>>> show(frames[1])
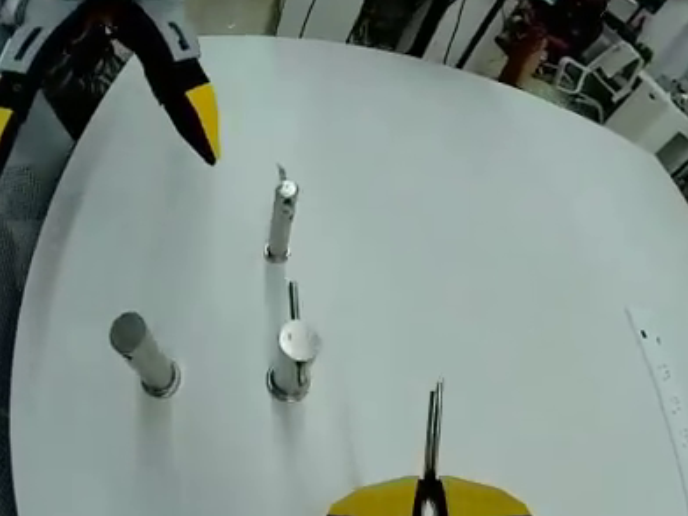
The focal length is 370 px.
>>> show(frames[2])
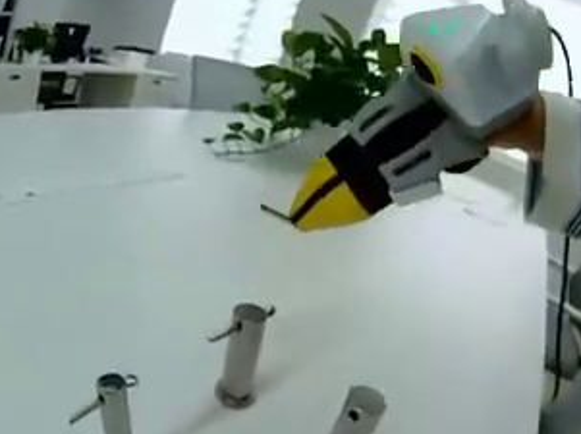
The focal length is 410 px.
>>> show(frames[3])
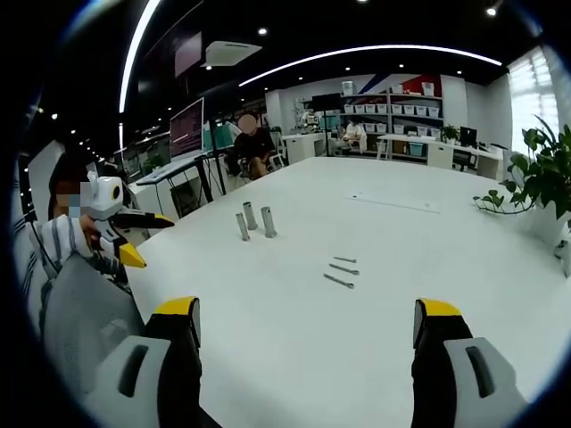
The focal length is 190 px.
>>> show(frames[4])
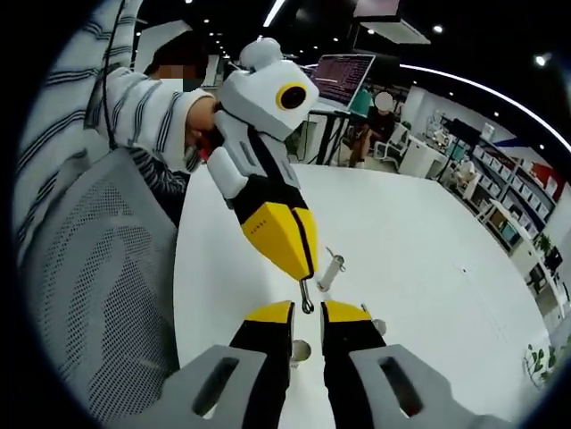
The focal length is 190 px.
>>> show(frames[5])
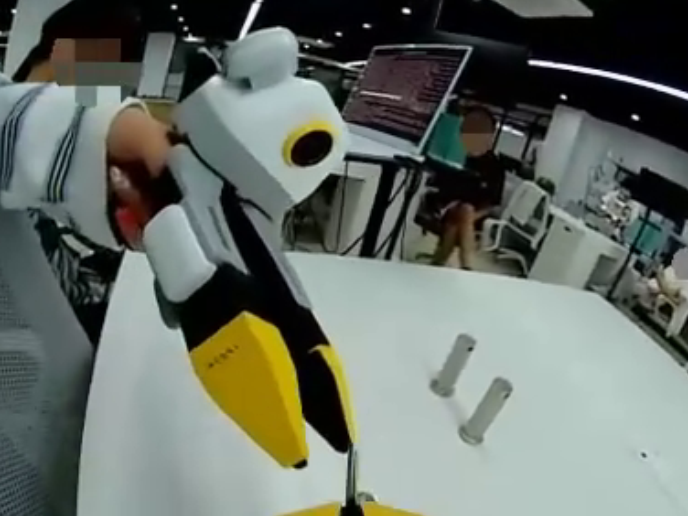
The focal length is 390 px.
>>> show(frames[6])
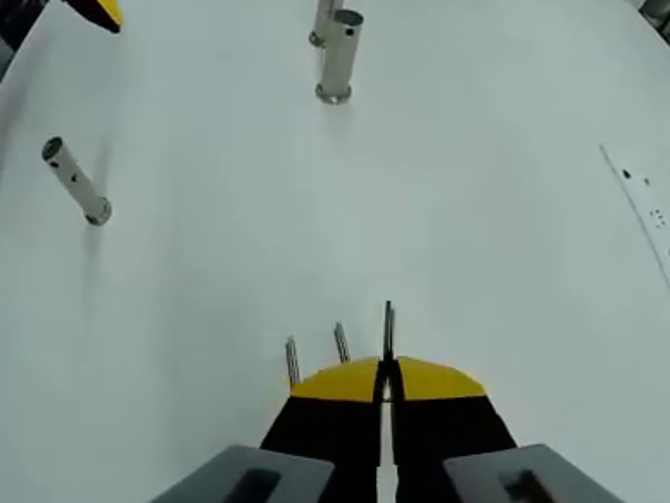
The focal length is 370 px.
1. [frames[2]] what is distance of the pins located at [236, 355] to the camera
22.2 cm
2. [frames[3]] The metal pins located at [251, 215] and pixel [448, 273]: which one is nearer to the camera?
pixel [448, 273]
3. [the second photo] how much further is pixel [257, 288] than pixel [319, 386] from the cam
10.9 cm
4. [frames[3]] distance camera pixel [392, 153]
432.7 cm
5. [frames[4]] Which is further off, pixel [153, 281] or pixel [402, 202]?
pixel [402, 202]
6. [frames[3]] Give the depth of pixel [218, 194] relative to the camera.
207.5 cm
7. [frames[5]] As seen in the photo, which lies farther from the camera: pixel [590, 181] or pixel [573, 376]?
pixel [590, 181]
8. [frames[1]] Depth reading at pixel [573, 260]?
33.9 cm
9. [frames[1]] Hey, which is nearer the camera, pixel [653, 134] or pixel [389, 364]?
pixel [389, 364]
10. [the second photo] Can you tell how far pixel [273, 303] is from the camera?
35.8 cm
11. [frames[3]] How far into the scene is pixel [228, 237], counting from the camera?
42.2 cm
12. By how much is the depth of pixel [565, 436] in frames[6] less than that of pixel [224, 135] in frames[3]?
154.0 cm
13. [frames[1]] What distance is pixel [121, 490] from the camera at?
14.9 cm
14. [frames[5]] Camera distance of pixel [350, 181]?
221.3 cm
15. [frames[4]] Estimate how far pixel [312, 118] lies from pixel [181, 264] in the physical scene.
200.8 cm
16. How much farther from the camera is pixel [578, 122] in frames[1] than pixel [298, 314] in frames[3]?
36.8 cm
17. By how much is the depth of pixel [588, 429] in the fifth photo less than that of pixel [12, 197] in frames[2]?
6.2 cm
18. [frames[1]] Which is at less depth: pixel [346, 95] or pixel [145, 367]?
pixel [145, 367]
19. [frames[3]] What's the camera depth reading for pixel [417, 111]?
351.2 cm
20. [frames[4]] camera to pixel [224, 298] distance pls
20.6 cm
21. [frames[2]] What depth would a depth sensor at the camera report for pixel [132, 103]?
301.1 cm
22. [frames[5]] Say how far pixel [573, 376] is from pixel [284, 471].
44.7 cm
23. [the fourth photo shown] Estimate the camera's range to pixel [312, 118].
184.2 cm
